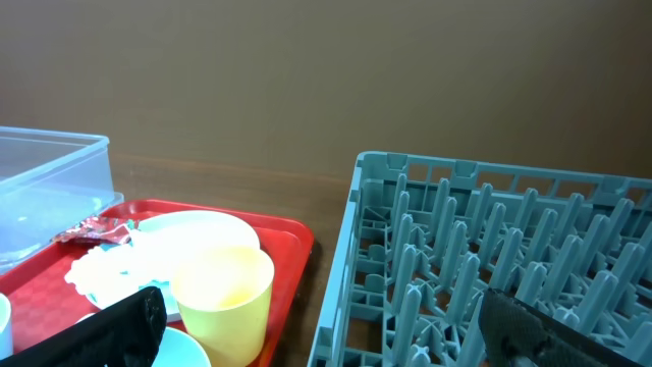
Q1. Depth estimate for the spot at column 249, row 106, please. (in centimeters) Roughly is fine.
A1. 61 centimeters

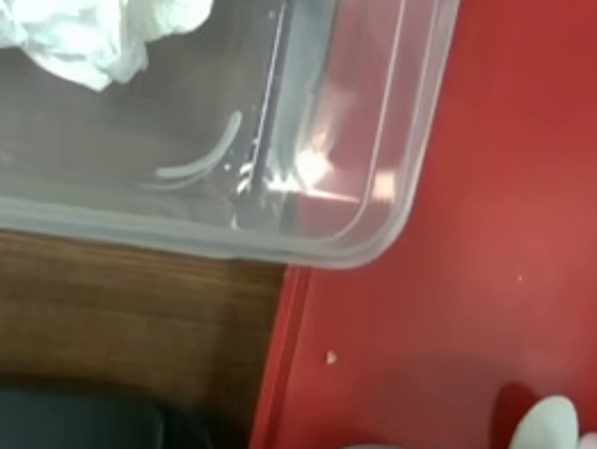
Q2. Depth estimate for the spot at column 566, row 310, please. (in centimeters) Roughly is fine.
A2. 33 centimeters

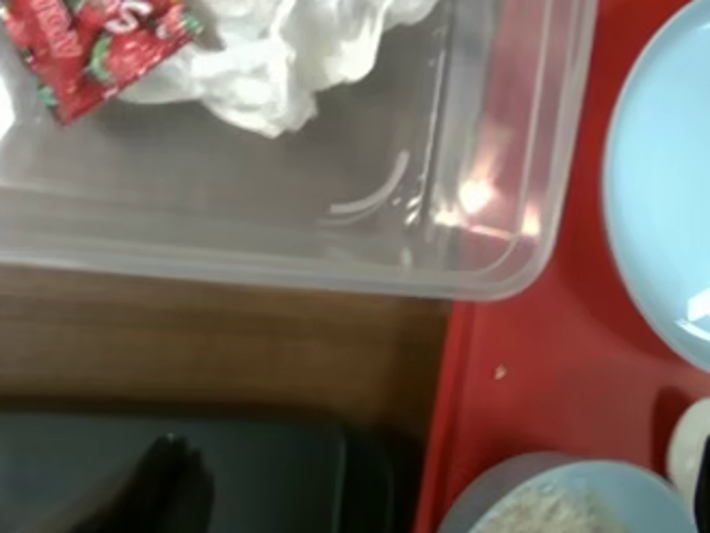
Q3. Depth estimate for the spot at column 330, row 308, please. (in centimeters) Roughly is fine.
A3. 29 centimeters

